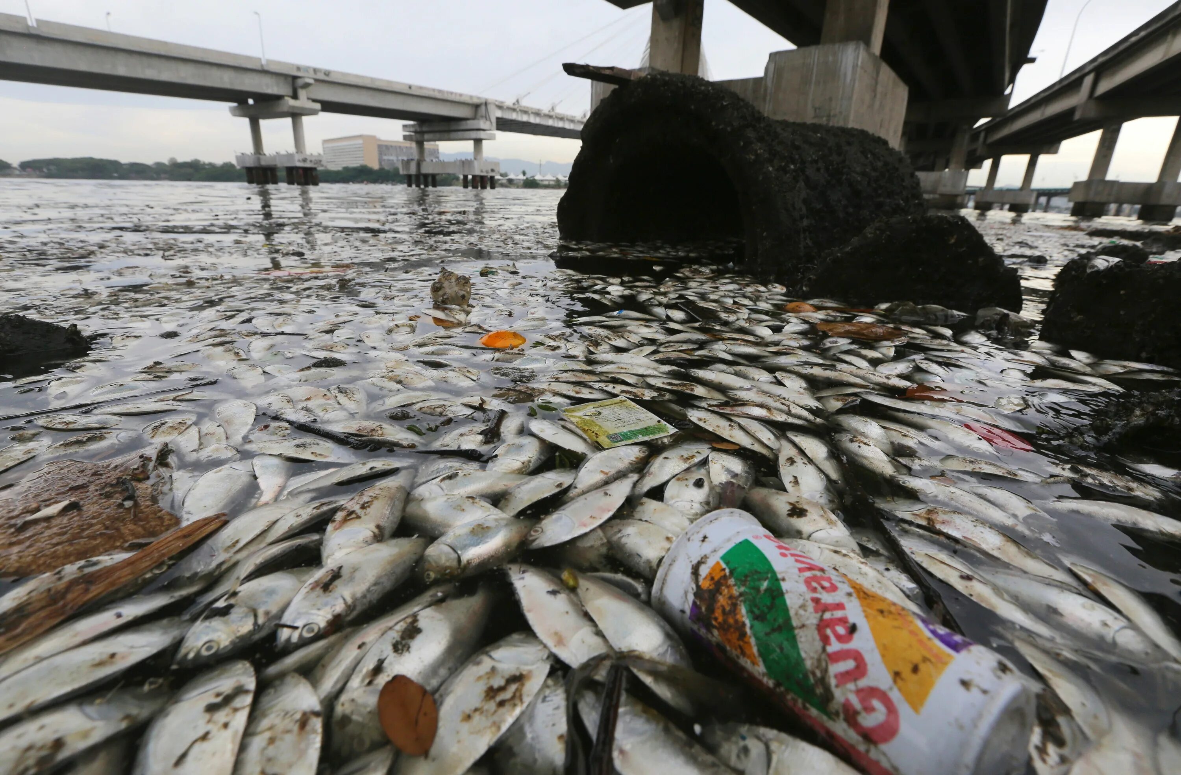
Please tell me the depth of the dead fish at [411, 659] as seen from the camera.
(1) 21.5 cm
(2) 12.9 cm
(3) 7.7 cm
(4) 35.8 cm
-> (4)
How about the dead fish at [411, 659], does it exceed 2.2 cm across?
(1) No
(2) Yes
-> (2)
